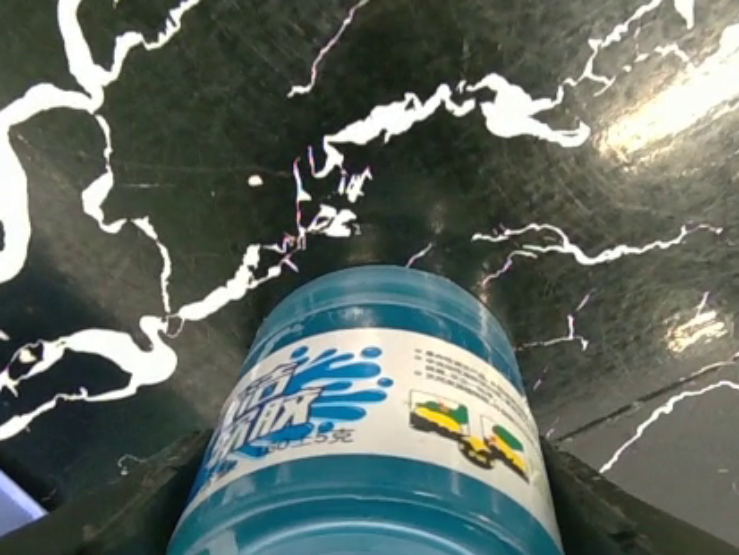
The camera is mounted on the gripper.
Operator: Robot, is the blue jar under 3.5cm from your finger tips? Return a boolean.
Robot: False
